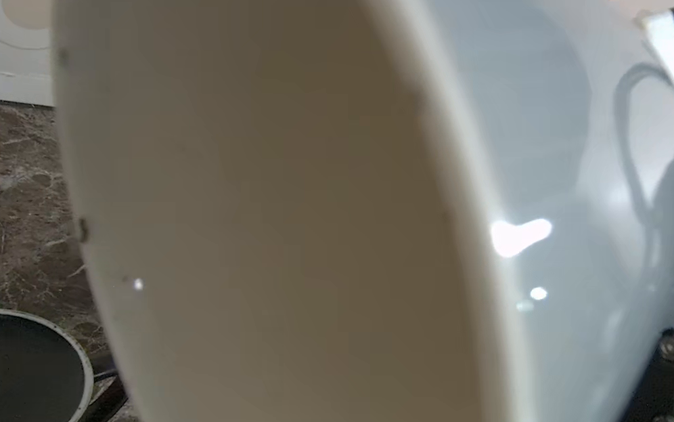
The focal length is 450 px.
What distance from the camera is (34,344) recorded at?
26.4 cm

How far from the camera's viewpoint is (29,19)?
56.3 centimetres

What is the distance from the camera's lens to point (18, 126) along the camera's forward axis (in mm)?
550

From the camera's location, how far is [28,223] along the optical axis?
1.505 feet

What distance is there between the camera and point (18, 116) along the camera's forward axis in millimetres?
563

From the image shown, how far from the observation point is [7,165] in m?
0.498

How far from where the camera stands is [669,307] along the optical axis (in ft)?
0.345

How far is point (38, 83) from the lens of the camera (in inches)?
24.20

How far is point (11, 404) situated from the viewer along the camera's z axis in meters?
0.238
